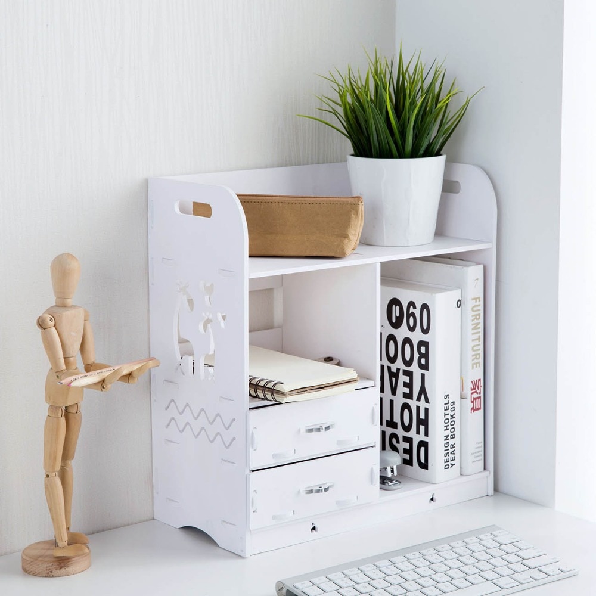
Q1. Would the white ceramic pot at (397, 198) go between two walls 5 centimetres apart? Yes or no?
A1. no

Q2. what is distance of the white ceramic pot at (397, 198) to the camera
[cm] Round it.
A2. 186 centimetres

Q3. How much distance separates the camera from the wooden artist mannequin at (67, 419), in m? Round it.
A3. 1.71 metres

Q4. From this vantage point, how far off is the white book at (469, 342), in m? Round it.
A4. 1.92 metres

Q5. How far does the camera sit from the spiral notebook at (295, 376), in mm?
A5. 1754 millimetres

